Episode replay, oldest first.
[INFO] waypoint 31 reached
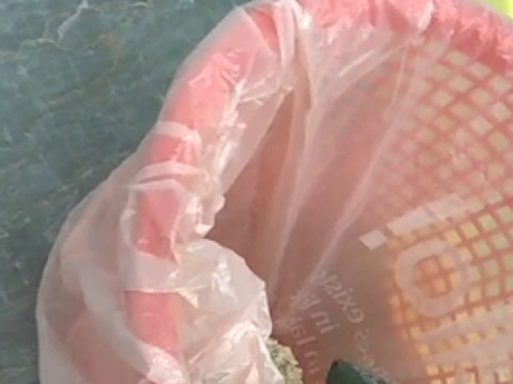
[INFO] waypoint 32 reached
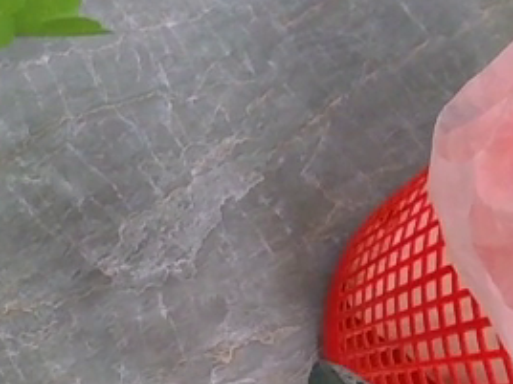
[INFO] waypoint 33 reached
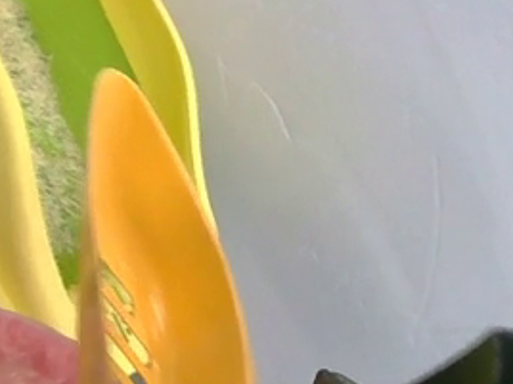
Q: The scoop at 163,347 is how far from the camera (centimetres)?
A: 22.2 cm.
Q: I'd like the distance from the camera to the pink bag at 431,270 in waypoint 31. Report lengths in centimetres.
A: 39.2 cm.
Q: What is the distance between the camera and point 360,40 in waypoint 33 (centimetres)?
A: 66.2 cm.
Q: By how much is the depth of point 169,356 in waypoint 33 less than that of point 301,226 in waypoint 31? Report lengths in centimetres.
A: 16.0 cm.
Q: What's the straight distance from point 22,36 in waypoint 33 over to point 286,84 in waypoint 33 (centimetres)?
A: 24.0 cm.
